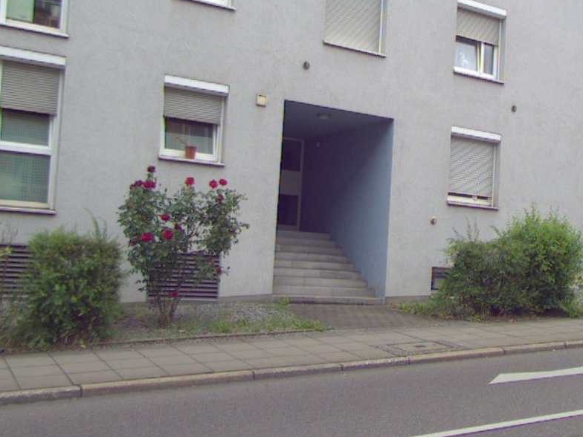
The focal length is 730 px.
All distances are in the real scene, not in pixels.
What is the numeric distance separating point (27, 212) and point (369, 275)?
6.76 metres

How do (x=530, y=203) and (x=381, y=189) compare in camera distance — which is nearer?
(x=381, y=189)

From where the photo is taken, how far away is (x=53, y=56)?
12013mm

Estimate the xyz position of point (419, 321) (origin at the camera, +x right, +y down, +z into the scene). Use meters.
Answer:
(2.06, 1.59, 11.61)

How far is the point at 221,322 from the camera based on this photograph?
10.8 metres

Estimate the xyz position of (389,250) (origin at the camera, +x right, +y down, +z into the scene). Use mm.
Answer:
(2022, 621, 14845)

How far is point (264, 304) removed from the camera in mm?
12924

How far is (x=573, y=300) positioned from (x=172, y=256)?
297 inches

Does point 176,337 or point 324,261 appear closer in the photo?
point 176,337

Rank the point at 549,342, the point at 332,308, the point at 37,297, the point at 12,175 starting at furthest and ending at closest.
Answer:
the point at 332,308, the point at 12,175, the point at 549,342, the point at 37,297

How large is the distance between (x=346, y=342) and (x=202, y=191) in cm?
298

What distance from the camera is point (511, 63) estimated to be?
643 inches

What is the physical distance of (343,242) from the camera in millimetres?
16266

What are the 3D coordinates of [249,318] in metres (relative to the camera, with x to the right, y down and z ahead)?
(-0.63, 1.49, 11.37)

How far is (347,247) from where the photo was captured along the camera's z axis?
16081 mm

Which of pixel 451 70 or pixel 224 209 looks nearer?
pixel 224 209

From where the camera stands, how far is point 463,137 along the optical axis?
52.2 ft

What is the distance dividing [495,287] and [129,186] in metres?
6.44

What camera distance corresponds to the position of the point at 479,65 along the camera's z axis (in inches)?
640

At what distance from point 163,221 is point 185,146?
1.32m

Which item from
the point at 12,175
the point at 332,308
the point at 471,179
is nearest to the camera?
the point at 12,175

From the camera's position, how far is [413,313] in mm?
12588

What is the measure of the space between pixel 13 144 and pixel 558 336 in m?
8.88
